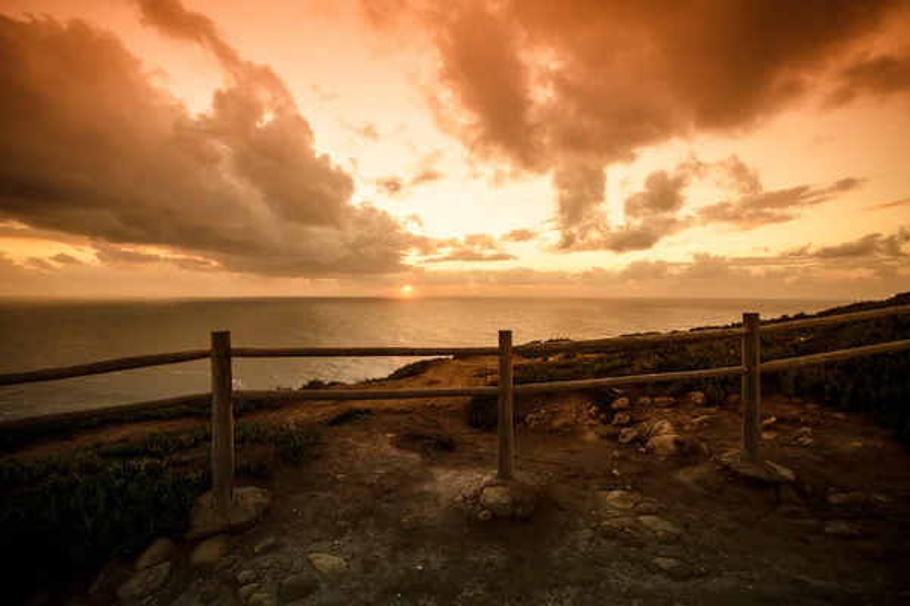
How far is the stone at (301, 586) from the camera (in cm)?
348.6
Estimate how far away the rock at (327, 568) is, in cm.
374.0
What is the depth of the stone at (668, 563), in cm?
368.4
